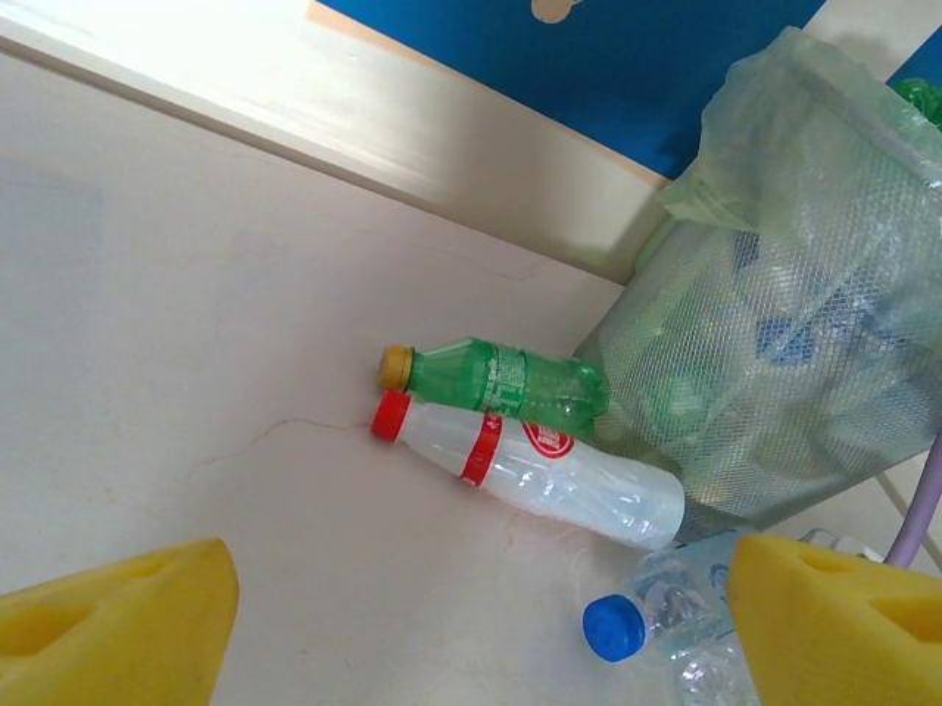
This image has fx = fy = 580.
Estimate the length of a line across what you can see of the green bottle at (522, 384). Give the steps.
Physical size ≈ 16.5 cm
Edges: (385, 352), (607, 405)
Apparent size = sqrt((607 - 385)^2 + (405 - 352)^2) = 228 px
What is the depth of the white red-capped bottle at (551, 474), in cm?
36.5
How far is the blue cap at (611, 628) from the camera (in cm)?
31.9
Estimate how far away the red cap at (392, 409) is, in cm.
34.1
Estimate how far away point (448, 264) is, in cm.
54.4
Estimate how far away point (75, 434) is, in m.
0.278
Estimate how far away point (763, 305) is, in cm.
33.7
